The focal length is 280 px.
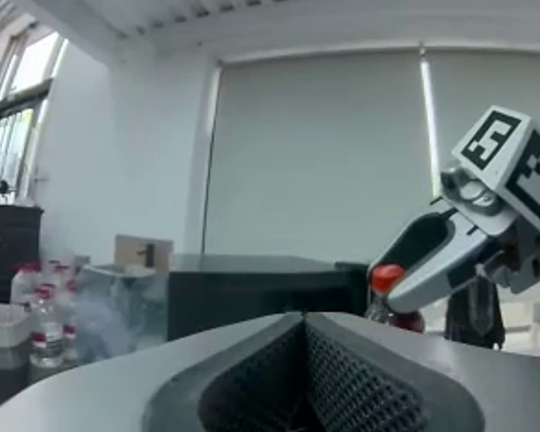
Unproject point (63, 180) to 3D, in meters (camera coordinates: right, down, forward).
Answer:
(-2.032, -0.296, 2.420)

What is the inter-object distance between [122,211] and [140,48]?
4.931ft

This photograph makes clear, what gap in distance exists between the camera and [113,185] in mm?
2229

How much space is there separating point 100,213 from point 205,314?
89.55 inches

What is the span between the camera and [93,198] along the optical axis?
228.5 cm

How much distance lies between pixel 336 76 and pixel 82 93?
2.54 m

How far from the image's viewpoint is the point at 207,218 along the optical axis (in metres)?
2.18

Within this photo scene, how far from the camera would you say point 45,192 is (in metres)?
2.49

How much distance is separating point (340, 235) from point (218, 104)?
57.12 inches

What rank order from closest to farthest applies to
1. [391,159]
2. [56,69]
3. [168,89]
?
[391,159]
[168,89]
[56,69]

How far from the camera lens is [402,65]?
1.79 metres

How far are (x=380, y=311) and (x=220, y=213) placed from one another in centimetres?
196.8

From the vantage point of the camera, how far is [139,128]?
2.19 metres

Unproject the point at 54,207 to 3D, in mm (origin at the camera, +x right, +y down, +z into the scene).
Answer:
(-2132, -25, 2430)

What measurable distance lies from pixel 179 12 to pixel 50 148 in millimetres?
1946

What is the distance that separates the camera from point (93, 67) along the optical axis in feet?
8.00

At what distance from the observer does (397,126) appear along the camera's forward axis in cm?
180.2

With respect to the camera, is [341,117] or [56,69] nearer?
[341,117]

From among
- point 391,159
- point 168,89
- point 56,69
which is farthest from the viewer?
point 56,69

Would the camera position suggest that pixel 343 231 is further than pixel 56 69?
No

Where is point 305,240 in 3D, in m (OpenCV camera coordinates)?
(0.246, 0.179, 1.966)

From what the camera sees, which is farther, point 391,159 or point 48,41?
point 48,41

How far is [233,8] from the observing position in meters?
1.93
